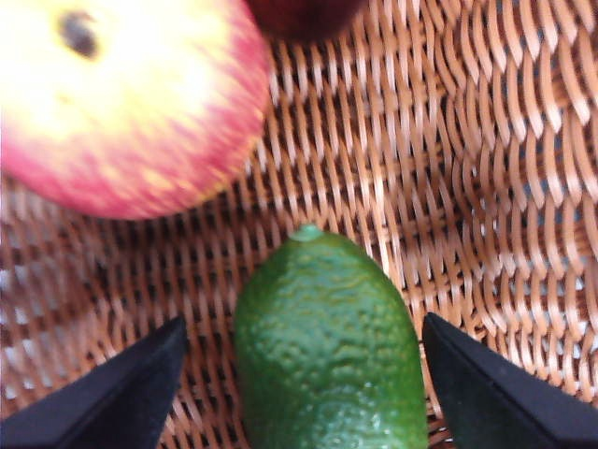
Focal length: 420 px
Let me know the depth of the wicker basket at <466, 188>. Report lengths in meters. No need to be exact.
0.15 m.
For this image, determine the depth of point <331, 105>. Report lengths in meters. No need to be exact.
0.16 m.
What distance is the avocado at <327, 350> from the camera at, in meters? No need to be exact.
0.10 m.
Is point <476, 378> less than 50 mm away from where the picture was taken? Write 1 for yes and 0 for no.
0
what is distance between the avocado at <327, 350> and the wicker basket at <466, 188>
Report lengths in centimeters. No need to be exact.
9 cm.
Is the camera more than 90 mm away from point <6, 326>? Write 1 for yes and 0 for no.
1
